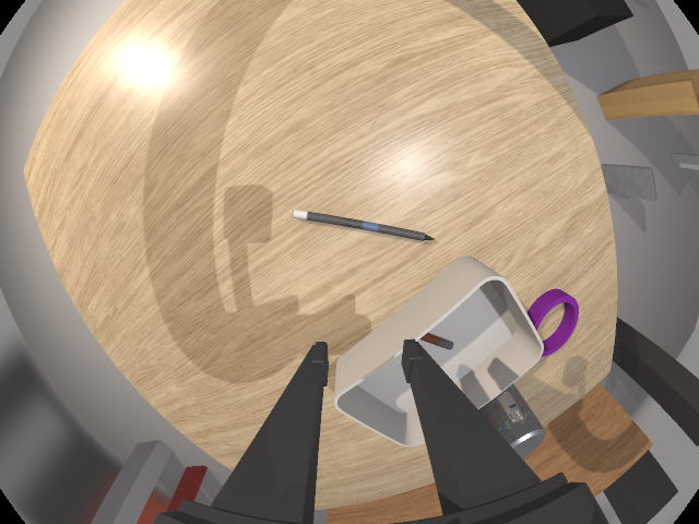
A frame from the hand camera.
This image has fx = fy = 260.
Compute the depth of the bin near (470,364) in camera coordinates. The picture puts the bin near (470,364) at a depth of 29.8 cm.
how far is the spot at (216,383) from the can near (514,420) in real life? The distance from the can near (514,420) to the spot at (216,383) is 39.9 cm.
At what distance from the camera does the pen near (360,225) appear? Looking through the camera, the pen near (360,225) is about 24.0 cm away.
